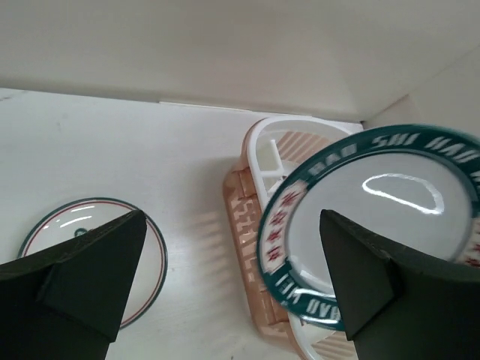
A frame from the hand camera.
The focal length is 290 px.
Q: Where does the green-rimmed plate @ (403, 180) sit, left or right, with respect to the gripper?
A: Right.
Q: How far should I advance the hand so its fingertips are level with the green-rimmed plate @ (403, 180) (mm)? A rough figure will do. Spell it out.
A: Sixty-one millimetres.
